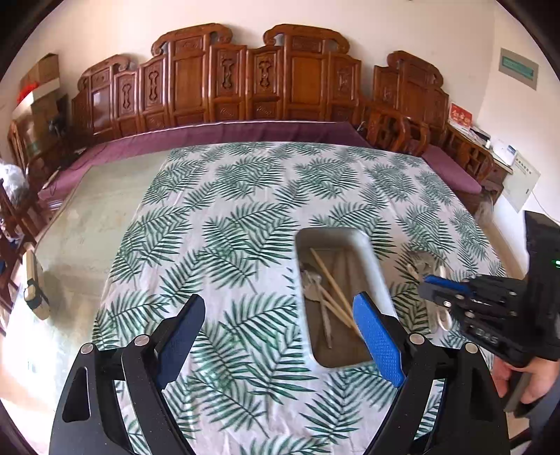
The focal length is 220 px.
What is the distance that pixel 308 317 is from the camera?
0.29 m

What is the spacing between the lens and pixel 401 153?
783mm

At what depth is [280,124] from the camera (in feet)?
3.53

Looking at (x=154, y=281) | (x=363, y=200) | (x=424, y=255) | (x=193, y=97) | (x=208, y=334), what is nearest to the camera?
(x=208, y=334)

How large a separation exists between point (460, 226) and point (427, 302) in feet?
1.07

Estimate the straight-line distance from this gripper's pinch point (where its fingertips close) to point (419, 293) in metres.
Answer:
0.15

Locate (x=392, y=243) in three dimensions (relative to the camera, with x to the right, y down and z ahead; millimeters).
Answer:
(228, 10, 394)

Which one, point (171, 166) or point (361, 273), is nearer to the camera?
point (361, 273)

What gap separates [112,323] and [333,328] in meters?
0.34

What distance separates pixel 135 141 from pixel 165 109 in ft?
0.91

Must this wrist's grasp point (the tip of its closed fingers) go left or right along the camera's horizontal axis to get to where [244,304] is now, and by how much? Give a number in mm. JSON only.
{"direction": "left", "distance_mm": 51}

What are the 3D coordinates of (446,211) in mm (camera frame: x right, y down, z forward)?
(486, -77, 489)

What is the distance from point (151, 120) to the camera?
1051mm

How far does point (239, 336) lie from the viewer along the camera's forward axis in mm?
268

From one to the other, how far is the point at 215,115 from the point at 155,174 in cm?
81.2

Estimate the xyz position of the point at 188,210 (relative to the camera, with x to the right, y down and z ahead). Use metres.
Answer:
(-0.192, -0.059, 0.425)

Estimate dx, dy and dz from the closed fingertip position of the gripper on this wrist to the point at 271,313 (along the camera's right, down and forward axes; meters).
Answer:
(-0.012, 0.072, 0.163)

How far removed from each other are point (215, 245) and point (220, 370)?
8.39 inches

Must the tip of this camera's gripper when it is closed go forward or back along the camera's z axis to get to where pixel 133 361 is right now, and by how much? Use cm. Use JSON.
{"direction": "back", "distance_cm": 7.1}

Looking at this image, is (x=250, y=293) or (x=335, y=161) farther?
(x=335, y=161)

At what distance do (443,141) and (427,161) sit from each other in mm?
645

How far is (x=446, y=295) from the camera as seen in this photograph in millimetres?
153

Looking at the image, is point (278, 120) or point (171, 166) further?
point (278, 120)

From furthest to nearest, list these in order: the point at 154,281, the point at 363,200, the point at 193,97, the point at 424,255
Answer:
the point at 193,97 > the point at 363,200 > the point at 424,255 > the point at 154,281

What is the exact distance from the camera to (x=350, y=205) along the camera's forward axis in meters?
0.46

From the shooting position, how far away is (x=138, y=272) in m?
0.32

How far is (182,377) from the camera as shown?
0.714ft
